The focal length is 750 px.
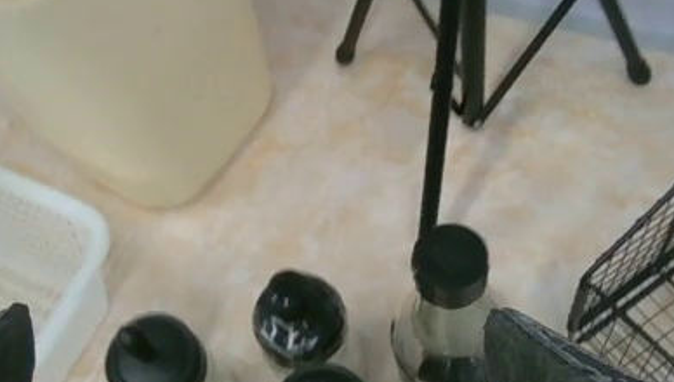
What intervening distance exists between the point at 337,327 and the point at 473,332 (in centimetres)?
13.1

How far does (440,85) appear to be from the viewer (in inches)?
19.37

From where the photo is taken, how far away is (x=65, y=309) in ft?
1.621

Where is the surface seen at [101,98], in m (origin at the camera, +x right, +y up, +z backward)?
(-0.166, 0.065, -0.518)

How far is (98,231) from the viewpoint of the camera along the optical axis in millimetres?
526

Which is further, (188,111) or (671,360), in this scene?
(188,111)

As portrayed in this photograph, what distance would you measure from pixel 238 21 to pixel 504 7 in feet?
0.918

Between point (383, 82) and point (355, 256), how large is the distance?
0.182 metres

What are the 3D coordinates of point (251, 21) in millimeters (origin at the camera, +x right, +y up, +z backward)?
(-72, 139, -619)

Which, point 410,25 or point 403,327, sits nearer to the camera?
point 403,327

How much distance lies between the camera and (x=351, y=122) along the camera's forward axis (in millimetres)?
681

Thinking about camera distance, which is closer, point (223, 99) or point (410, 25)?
point (223, 99)

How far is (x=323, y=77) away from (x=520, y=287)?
0.274 meters

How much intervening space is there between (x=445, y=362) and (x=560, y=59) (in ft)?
1.332

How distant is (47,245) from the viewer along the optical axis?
598mm

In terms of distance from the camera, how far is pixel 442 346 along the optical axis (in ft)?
1.157

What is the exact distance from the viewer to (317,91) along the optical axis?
2.316 ft

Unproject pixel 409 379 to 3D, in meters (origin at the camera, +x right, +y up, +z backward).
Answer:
(0.036, -0.097, -0.386)

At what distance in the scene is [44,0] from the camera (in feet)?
1.411

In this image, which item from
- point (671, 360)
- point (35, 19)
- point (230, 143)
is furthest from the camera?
point (230, 143)

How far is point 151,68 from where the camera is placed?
52.4 cm

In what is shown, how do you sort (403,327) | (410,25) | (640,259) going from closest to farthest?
(403,327) → (640,259) → (410,25)

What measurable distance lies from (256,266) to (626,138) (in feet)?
1.045
